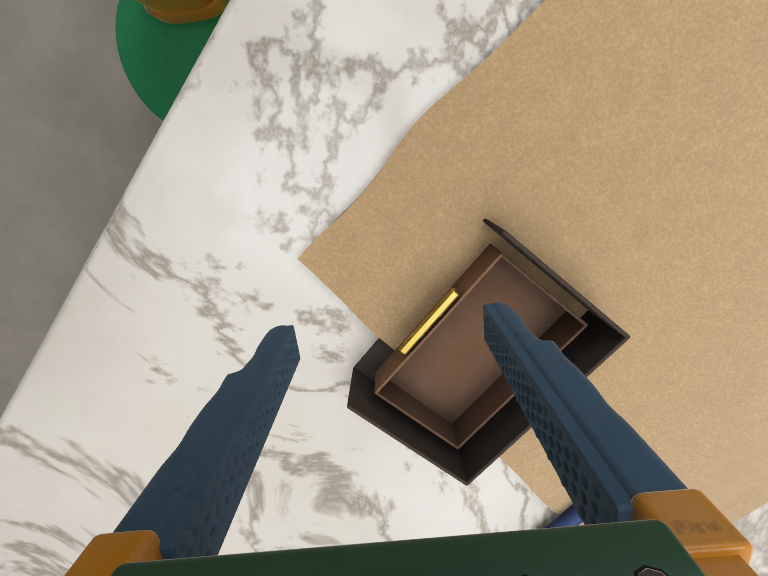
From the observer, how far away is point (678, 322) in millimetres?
397

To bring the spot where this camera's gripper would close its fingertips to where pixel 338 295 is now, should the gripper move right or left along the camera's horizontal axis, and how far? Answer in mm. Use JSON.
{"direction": "left", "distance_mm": 48}

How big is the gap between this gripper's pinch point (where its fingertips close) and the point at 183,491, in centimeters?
9.9

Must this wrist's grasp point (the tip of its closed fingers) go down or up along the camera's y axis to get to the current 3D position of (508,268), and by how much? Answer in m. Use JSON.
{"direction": "up", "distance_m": 0.038}

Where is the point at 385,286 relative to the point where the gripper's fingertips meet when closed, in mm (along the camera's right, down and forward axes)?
(-1, -21, 220)

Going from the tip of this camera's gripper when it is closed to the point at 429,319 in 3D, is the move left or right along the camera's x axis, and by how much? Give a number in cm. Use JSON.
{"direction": "right", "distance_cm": 3.9}

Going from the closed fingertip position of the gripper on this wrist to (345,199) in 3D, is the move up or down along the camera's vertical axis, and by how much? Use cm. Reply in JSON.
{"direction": "up", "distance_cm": 10.3}

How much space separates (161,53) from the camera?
0.799m

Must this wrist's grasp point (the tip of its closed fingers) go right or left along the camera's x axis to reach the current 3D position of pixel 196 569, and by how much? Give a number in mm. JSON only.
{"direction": "left", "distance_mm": 29}

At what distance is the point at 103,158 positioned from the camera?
1.058 m

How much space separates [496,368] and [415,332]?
11.4 cm

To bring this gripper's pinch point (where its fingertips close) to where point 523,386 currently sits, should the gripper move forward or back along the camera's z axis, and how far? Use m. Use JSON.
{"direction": "back", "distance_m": 0.051}

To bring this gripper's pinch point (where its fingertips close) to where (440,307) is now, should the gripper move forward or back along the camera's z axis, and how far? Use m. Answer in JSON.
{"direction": "forward", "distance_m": 0.180}

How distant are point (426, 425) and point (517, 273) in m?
0.177

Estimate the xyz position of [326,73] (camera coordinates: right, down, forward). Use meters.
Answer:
(-0.049, -0.184, 0.330)

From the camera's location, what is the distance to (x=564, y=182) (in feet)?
1.160

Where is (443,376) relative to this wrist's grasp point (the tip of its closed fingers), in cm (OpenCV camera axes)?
(6.1, 7.6, 24.5)

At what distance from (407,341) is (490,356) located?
0.338ft

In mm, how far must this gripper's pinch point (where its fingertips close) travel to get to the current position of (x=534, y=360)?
67

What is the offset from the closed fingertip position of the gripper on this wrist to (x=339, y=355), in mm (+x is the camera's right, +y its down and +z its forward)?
(-51, 54, 250)
